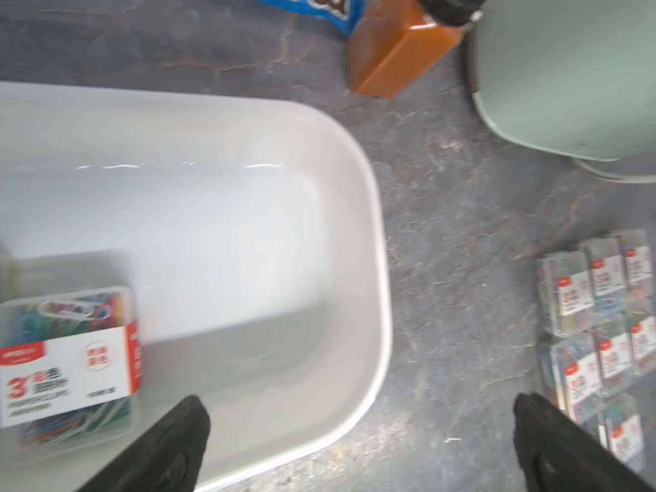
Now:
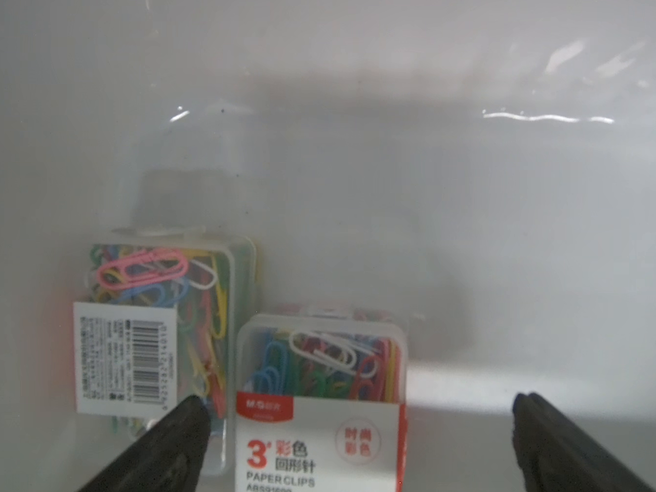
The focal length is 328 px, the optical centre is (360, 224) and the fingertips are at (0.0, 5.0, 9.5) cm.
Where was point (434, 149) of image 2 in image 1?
[125, 190]
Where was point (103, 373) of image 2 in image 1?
out of view
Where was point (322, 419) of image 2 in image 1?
[69, 349]
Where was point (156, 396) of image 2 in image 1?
out of view
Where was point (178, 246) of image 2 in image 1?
out of view
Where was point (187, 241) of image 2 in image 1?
out of view
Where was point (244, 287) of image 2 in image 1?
out of view
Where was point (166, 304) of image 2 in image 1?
out of view
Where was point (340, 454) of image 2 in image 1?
[86, 367]
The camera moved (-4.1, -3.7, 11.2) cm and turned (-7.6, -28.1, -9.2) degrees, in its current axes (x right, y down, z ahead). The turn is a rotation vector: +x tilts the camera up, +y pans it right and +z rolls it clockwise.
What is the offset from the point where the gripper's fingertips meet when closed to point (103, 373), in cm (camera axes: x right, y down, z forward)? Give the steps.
Match in image 1: out of view, so can't triangulate
Depth by eye ≈ 9.7 cm
Right of the camera ≈ -7.6 cm
Down from the camera ≈ 4.1 cm
Offset = (right, down, depth) - fingertips = (-7.6, 4.1, 9.7) - (0.0, 5.0, 9.5) = (-7.6, -0.9, 0.2) cm
Is that point where the fingertips would close? no
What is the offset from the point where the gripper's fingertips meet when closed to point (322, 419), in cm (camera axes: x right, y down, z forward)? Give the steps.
Match in image 1: (69, 349)
Lens distortion: small
Without the rotation = (69, 349) rotated by (7.6, 28.1, 9.2) degrees = (277, 254)
Parallax in y = 254 - 419 = -165 px
Pixels from centre = 254 - 224 = 30 px
Depth = (focal length · move down - pixels from centre · move ahead) / parallax = (328 · (-3.7) - 30 · 11.2) / (-165) = (-1213.6 - 336) / (-165) = -1549.6 / (-165) = 9.4 cm
Right of the camera ≈ -1.1 cm
Down from the camera ≈ 5.2 cm
Offset = (right, down, depth) - fingertips = (-1.1, 5.2, 9.4) - (0.0, 5.0, 9.5) = (-1.1, 0.2, -0.1) cm
Is that point where the fingertips would close? yes
